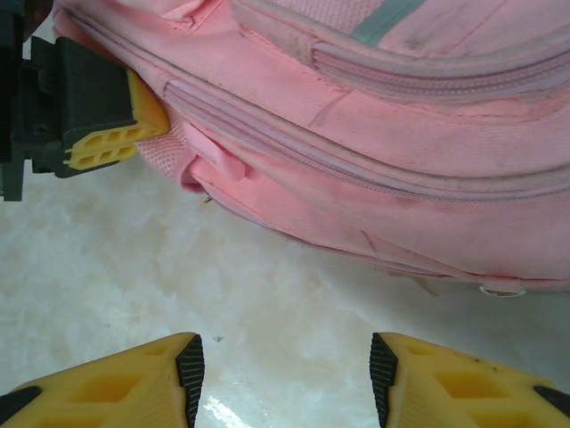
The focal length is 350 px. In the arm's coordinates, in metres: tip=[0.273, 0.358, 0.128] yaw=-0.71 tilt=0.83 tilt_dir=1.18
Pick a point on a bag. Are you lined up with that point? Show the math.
Bag: at (401, 134)
Spot straight below the gripper: (353, 342)
Error right in the image ≈ 0.035 m
Error up in the image ≈ 0.068 m
Image right, in the arm's axes = (cos(yaw), sin(yaw)) = (cos(-0.71), sin(-0.71)) = (0.758, -0.652)
Image up, in the arm's axes = (-sin(yaw), cos(yaw)) = (0.652, 0.758)
Move = error right × image right + error up × image up = 0.035 × (0.758, -0.652) + 0.068 × (0.652, 0.758) = (0.071, 0.029) m
Target = tip + move = (0.273, 0.358) + (0.071, 0.029) = (0.344, 0.387) m
Length of the move = √(0.071² + 0.029²) = 0.077 m
Lined up (within 0.02 m)? 0.077 ≥ 0.02, so no
